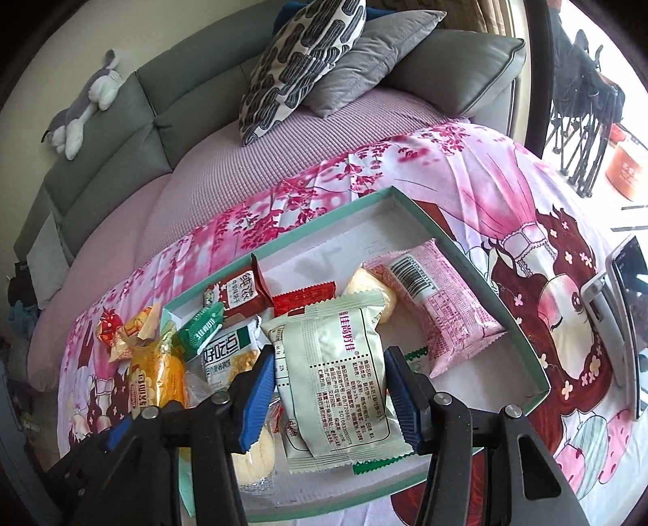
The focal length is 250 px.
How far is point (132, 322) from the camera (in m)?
0.244
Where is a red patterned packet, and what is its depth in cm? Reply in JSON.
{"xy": [293, 300], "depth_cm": 22.0}
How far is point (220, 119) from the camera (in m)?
0.672
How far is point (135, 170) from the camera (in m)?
0.690
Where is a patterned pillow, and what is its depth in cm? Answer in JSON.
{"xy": [280, 90], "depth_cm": 36.4}
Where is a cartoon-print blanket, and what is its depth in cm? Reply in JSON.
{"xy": [505, 207], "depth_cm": 21.3}
